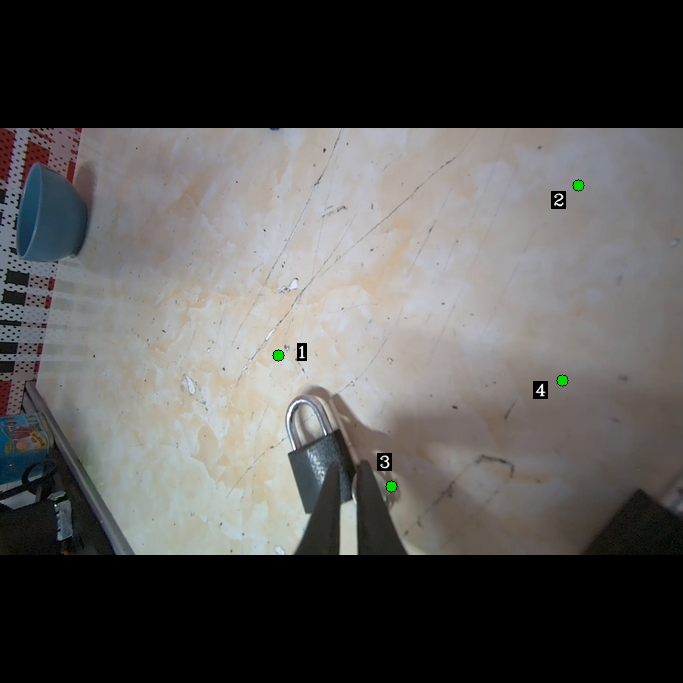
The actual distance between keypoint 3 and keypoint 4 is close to 0.077 m.
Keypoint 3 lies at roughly 0.111 m from the camera.
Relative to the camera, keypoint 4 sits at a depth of 0.083 m.
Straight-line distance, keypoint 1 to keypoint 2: 0.150 m.
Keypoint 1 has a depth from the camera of 0.149 m.
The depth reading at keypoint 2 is 0.084 m.
